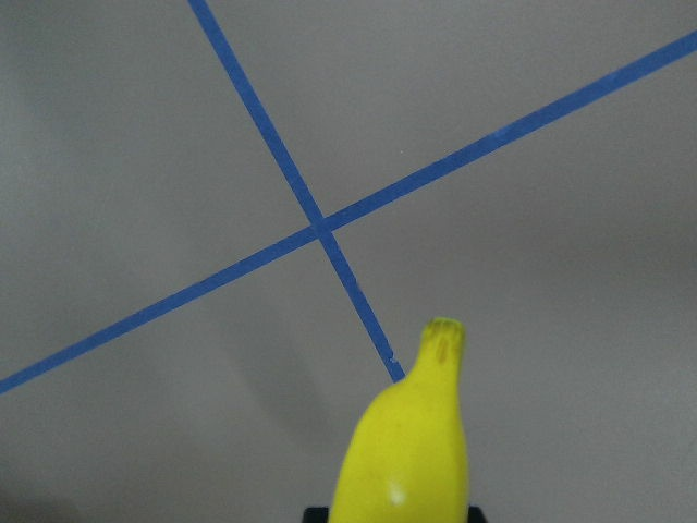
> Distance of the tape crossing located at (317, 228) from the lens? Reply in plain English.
Measured from the camera, the tape crossing located at (317, 228) is 33.3 cm away.
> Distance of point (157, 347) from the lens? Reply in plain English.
Measured from the camera, point (157, 347) is 37.6 cm away.
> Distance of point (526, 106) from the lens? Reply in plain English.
Measured from the camera, point (526, 106) is 29.4 cm away.
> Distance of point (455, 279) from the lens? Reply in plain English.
Measured from the camera, point (455, 279) is 32.6 cm away.
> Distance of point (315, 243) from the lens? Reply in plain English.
Measured from the camera, point (315, 243) is 33.6 cm away.
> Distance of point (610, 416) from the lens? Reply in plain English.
Measured from the camera, point (610, 416) is 33.1 cm away.
